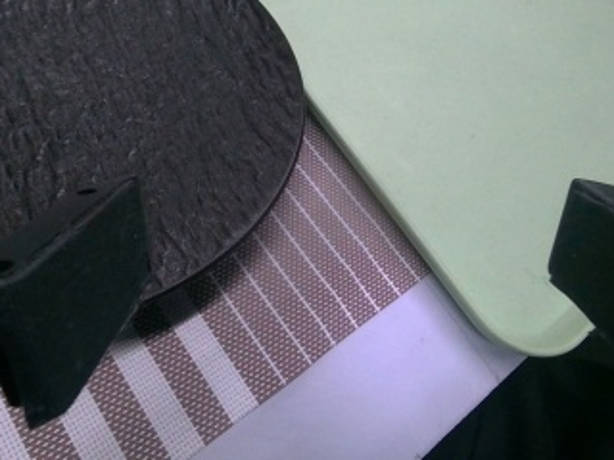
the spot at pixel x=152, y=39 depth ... 204 mm
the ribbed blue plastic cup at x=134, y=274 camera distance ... ribbed blue plastic cup not found
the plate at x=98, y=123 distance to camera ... 181 mm
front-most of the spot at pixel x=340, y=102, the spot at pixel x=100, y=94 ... the spot at pixel x=100, y=94
